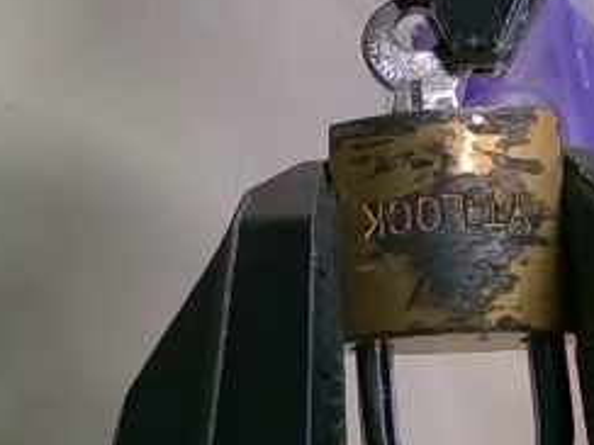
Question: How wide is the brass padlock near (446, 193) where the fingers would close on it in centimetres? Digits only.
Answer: 2.1

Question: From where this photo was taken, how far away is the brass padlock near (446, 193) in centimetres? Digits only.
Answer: 9.3

